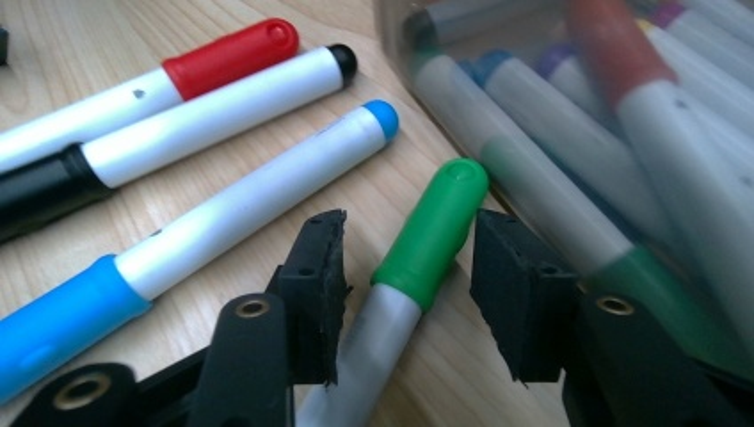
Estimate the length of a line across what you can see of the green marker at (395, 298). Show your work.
Real size ≈ 1.5 cm
Endpoints: (374, 286), (424, 314)
Apparent size = sqrt((424 - 374)^2 + (314 - 286)^2) = 57 px
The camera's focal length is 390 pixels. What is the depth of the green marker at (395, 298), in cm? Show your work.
Distance from the camera = focal length * real size / apparent size = 390 * 1.5 / 57 = 10.3 cm
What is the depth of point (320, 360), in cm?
7.0
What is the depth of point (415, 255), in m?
0.101
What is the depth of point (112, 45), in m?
0.151
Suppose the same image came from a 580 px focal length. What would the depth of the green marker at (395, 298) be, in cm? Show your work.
Distance from the camera = focal length * real size / apparent size = 580 * 1.5 / 57 = 15.3 cm
